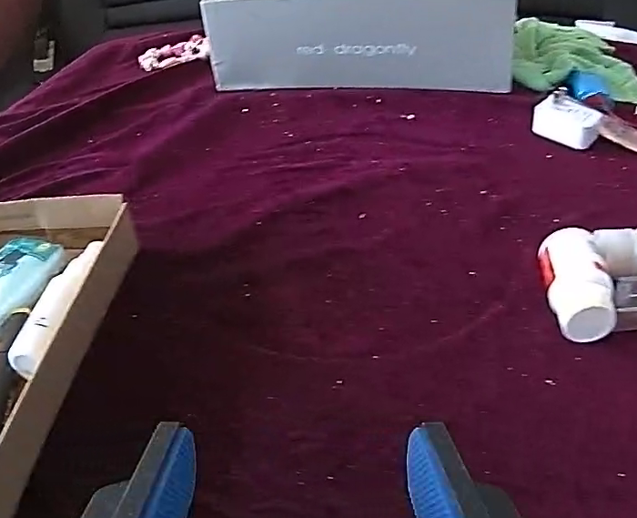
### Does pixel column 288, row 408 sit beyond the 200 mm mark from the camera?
yes

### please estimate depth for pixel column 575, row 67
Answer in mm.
~487 mm

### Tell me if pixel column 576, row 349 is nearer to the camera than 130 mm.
no

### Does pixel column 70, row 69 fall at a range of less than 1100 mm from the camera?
yes

